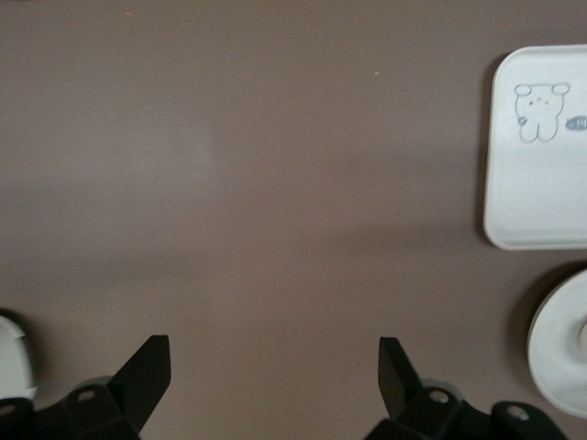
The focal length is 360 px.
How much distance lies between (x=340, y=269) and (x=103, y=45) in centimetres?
36.4

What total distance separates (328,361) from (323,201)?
0.201 m

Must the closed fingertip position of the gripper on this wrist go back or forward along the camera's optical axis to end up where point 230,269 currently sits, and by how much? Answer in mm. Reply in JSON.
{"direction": "forward", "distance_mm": 260}

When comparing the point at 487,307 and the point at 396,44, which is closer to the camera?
the point at 396,44

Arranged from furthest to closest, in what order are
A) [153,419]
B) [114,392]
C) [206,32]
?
[153,419]
[206,32]
[114,392]

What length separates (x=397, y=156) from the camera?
0.402 m

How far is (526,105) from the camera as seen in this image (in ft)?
1.275

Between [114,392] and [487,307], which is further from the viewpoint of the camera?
[487,307]

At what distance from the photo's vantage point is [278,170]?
0.405 m

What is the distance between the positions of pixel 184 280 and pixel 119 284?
0.262 ft

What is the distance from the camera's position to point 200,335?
1.437ft

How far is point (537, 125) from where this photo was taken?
39.2 cm

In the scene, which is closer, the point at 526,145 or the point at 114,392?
the point at 114,392

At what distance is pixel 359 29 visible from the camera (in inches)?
14.96

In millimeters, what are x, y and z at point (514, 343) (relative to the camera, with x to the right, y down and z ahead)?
(272, 149, 440)

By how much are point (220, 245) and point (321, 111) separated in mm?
192

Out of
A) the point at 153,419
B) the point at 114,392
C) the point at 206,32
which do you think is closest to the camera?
the point at 114,392

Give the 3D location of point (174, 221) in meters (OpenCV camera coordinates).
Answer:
(-0.142, -0.003, 0.414)

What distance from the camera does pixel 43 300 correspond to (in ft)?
1.413

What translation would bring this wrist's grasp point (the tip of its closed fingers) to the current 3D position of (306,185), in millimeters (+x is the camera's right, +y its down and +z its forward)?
(22, -106, 243)

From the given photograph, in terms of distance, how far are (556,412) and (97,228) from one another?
61.7 cm

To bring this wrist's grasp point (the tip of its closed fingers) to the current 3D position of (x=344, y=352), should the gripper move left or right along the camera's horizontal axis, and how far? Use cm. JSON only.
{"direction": "right", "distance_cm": 7.0}

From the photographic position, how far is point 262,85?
38.9 cm

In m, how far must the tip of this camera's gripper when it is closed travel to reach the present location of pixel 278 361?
0.300

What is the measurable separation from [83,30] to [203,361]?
40.3 centimetres

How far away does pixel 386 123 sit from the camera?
0.396 m

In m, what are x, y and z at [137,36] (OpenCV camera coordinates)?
(-0.172, -0.203, 0.381)
